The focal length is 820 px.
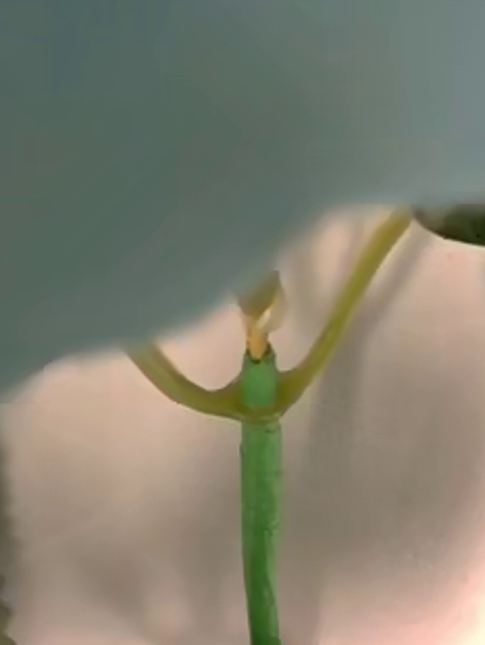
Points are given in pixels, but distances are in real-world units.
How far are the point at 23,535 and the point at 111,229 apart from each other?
45 mm

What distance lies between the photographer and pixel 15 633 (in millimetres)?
118

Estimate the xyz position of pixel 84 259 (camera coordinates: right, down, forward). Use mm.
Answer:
(-18, -7, 91)

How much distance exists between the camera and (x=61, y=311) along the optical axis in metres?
0.094

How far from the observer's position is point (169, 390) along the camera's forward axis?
9.8cm

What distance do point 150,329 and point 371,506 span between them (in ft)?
0.118

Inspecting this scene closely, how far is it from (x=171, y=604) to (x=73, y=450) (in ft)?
0.090

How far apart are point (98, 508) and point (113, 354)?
0.075ft

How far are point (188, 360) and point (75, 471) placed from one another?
0.071 ft

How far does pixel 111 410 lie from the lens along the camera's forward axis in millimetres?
100

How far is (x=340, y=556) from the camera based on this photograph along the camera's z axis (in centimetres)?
10.8

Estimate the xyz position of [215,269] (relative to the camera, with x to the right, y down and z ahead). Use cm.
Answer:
(-0.3, -0.6, 9.1)

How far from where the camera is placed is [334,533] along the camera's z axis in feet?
0.349

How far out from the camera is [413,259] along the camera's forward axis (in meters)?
0.088

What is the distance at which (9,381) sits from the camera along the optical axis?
99 mm

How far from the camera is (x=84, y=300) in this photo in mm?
94

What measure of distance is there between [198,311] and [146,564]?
38 millimetres

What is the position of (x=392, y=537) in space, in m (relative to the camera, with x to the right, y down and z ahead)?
(0.019, 0.028, 0.106)
